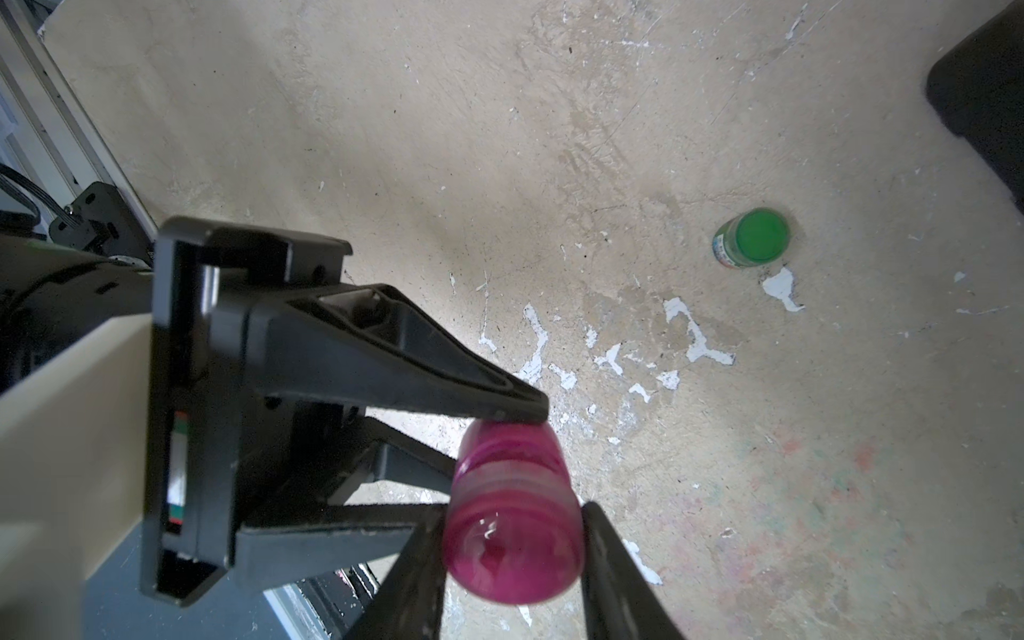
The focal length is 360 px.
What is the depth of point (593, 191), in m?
0.271
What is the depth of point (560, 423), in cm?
27.7
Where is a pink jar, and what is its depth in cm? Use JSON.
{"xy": [513, 525], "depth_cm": 8.1}
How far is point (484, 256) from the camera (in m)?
0.282
